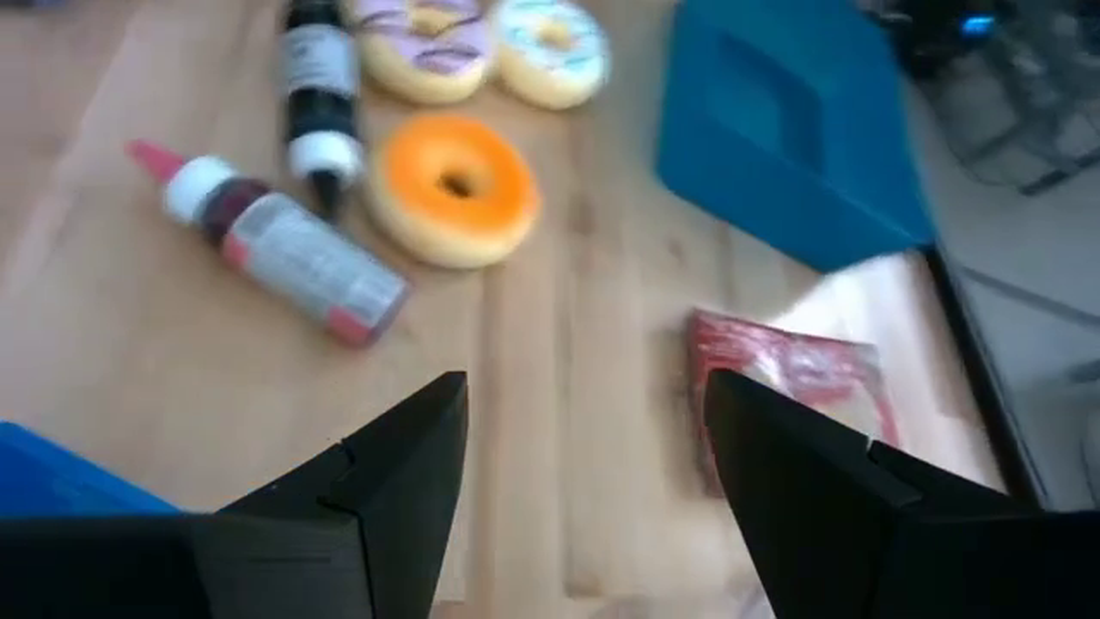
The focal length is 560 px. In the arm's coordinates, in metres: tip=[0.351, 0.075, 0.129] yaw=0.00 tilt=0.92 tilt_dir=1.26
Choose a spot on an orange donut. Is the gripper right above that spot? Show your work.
Orange donut: pixel (456, 200)
Spot straight below the gripper: (438, 509)
Error right in the picture ≈ -0.012 m, ignoring height (the point only appears right of the landing spot because of the viewpoint)
Error up in the picture ≈ 0.131 m
Picture right, in the arm's axes = (cos(yaw), sin(yaw)) = (cos(0.00), sin(0.00)) = (1.000, 0.000)
Picture up, in the arm's axes = (-sin(yaw), cos(yaw)) = (0.000, 1.000)
Move = error right × picture right + error up × picture up = -0.012 × (1.000, 0.000) + 0.131 × (0.000, 1.000) = (-0.012, 0.131) m
Goal = tip + move = (0.351, 0.075) + (-0.012, 0.131) = (0.339, 0.206) m
Distance to move = √((-0.012)² + 0.131²) = 0.132 m
Lined up (within 0.02 m)? 0.132 ≥ 0.02, so no
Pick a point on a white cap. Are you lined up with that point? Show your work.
White cap: pixel (203, 172)
Spot straight below the gripper: (438, 509)
Error right in the picture ≈ -0.111 m
Error up in the picture ≈ 0.109 m
Picture right, in the arm's axes = (cos(yaw), sin(yaw)) = (cos(0.00), sin(0.00)) = (1.000, 0.000)
Picture up, in the arm's axes = (-sin(yaw), cos(yaw)) = (0.000, 1.000)
Move = error right × picture right + error up × picture up = -0.111 × (1.000, 0.000) + 0.109 × (0.000, 1.000) = (-0.111, 0.109) m
Goal = tip + move = (0.351, 0.075) + (-0.111, 0.109) = (0.240, 0.184) m
Distance to move = √((-0.111)² + 0.109²) = 0.156 m
Lined up (within 0.02 m)? 0.156 ≥ 0.02, so no
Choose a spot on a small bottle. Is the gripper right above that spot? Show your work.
Small bottle: pixel (281, 246)
Spot straight below the gripper: (438, 509)
Error right in the picture ≈ -0.078 m
Error up in the picture ≈ 0.084 m
Picture right, in the arm's axes = (cos(yaw), sin(yaw)) = (cos(0.00), sin(0.00)) = (1.000, 0.000)
Picture up, in the arm's axes = (-sin(yaw), cos(yaw)) = (0.000, 1.000)
Move = error right × picture right + error up × picture up = -0.078 × (1.000, 0.000) + 0.084 × (0.000, 1.000) = (-0.078, 0.084) m
Goal = tip + move = (0.351, 0.075) + (-0.078, 0.084) = (0.273, 0.159) m
Distance to move = √((-0.078)² + 0.084²) = 0.115 m
Lined up (within 0.02 m)? 0.115 ≥ 0.02, so no
